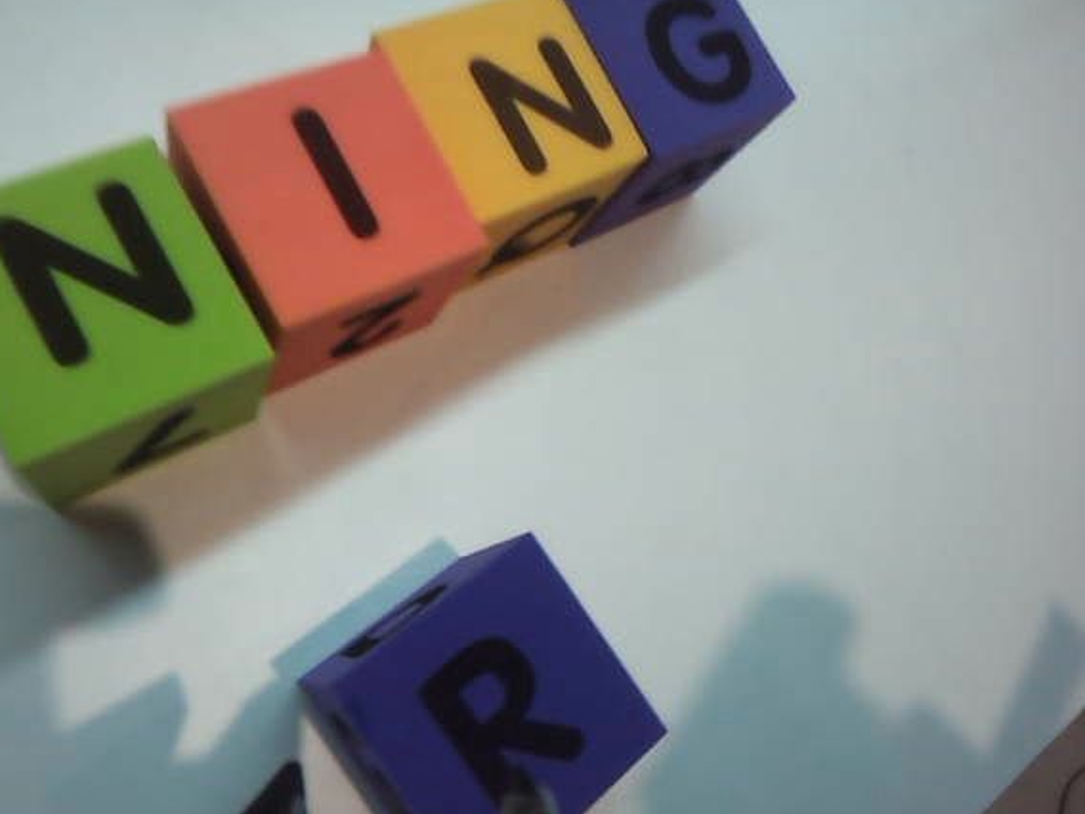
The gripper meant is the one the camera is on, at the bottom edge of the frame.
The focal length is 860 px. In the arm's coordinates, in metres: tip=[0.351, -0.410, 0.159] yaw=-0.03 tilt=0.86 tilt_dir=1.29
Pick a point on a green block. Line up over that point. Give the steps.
Green block: at (106, 339)
Going straight down, the gripper lands at: (301, 763)
Gap right in the picture ~ -0.048 m
Gap up in the picture ~ 0.075 m
Picture right, in the arm's axes = (cos(yaw), sin(yaw)) = (cos(-0.03), sin(-0.03)) = (1.000, -0.030)
Picture up, in the arm's axes = (-sin(yaw), cos(yaw)) = (0.030, 1.000)
Move = gap right * picture right + gap up * picture up = -0.048 * (1.000, -0.030) + 0.075 * (0.030, 1.000) = (-0.046, 0.076) m
New position = tip + move = (0.351, -0.410) + (-0.046, 0.076) = (0.305, -0.334) m
Distance to move = sqrt((-0.046)**2 + 0.076**2) = 0.089 m
Already lined up (within 0.02 m)? 0.089 >= 0.02, so no
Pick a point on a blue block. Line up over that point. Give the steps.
Blue block: at (488, 673)
Going straight down, the gripper lands at: (301, 763)
Gap right in the picture ~ 0.029 m
Gap up in the picture ~ 0.019 m
Picture right, in the arm's axes = (cos(yaw), sin(yaw)) = (cos(-0.03), sin(-0.03)) = (1.000, -0.030)
Picture up, in the arm's axes = (-sin(yaw), cos(yaw)) = (0.030, 1.000)
Move = gap right * picture right + gap up * picture up = 0.029 * (1.000, -0.030) + 0.019 * (0.030, 1.000) = (0.030, 0.018) m
New position = tip + move = (0.351, -0.410) + (0.030, 0.018) = (0.381, -0.392) m
Distance to move = sqrt(0.030**2 + 0.018**2) = 0.035 m
Already lined up (within 0.02 m)? 0.035 >= 0.02, so no
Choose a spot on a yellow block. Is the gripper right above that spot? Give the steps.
Yellow block: at (509, 86)
Going straight down, the gripper lands at: (301, 763)
Gap right in the picture ~ 0.027 m
Gap up in the picture ~ 0.151 m
Picture right, in the arm's axes = (cos(yaw), sin(yaw)) = (cos(-0.03), sin(-0.03)) = (1.000, -0.030)
Picture up, in the arm's axes = (-sin(yaw), cos(yaw)) = (0.030, 1.000)
Move = gap right * picture right + gap up * picture up = 0.027 * (1.000, -0.030) + 0.151 * (0.030, 1.000) = (0.032, 0.150) m
New position = tip + move = (0.351, -0.410) + (0.032, 0.150) = (0.383, -0.260) m
Distance to move = sqrt(0.032**2 + 0.150**2) = 0.153 m
Lined up (within 0.02 m)? 0.153 >= 0.02, so no
